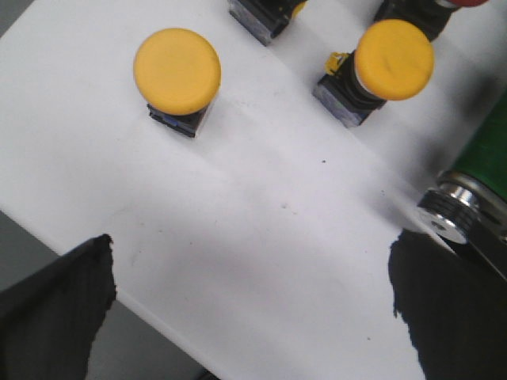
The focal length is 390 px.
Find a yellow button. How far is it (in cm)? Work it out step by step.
Location: (177, 63)
Edges: (177, 28), (177, 115)
Apparent span = 115 - 28 = 87 px
Real span ≈ 3.8 cm
Distance from the camera = focal length * real span / apparent span = 390 * 3.8 / 87 = 17.0 cm
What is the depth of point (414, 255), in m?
0.10
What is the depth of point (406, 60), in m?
0.18
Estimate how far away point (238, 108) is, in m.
0.25
